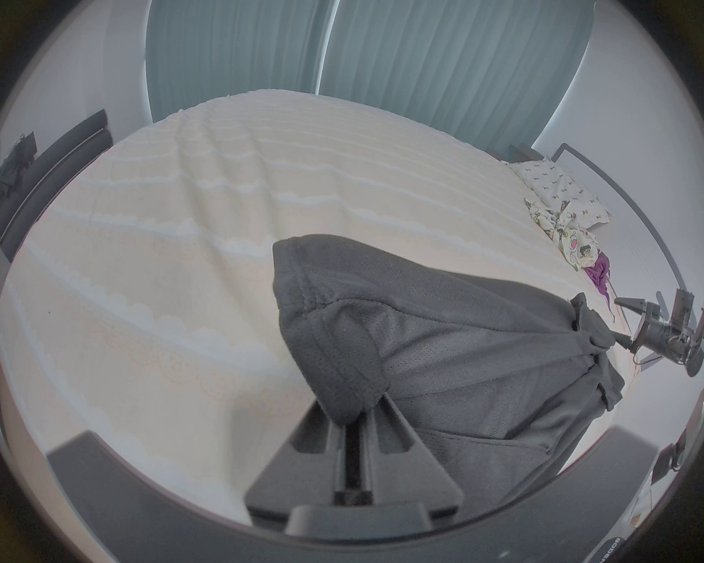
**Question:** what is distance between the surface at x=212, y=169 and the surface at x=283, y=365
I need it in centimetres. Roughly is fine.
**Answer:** ~23cm

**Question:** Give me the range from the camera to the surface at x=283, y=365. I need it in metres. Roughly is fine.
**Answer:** ~0.09m

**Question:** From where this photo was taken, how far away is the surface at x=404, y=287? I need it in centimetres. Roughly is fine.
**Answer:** ~13cm

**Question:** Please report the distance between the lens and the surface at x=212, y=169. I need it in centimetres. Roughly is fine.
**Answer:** ~17cm

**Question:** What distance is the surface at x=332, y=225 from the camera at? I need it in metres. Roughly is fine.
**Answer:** ~0.16m

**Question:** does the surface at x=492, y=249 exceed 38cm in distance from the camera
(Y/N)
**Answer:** N

